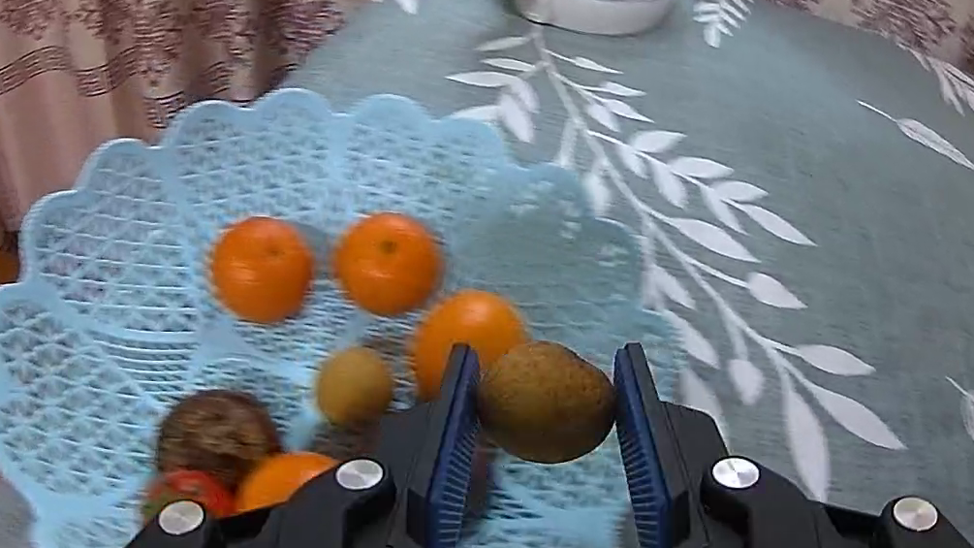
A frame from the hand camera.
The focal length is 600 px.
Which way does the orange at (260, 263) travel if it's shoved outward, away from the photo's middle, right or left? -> Left
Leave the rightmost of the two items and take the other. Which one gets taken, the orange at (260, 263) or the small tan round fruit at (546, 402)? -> The orange
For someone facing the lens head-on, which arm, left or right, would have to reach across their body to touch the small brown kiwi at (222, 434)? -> Left
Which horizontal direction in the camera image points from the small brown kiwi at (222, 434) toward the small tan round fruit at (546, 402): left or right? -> Right
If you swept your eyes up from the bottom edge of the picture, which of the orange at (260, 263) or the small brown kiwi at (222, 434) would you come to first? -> The small brown kiwi
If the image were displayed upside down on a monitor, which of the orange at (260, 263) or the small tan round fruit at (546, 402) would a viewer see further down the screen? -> The orange
